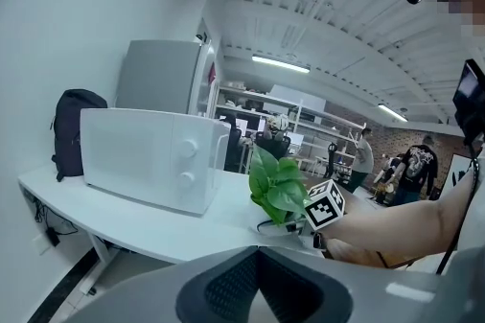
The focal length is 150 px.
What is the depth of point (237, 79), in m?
3.597
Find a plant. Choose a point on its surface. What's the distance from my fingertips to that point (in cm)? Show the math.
Where the fingertips would meet: at (265, 243), depth ≈ 11.0 cm
Plant: at (276, 187), depth ≈ 27.9 cm
Forward = object depth - fingertip depth = 27.9 - 11.0 = 16.9 cm
Right of the fingertips ≈ 3.2 cm
Down from the fingertips ≈ -3.2 cm
Straight-line distance = sqrt(forward^2 + right^2 + down^2) = sqrt(16.9^2 + 3.2^2 + (-3.2)^2) = 17.5 cm
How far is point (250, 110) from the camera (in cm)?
313.7
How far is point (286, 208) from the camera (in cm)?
25.3
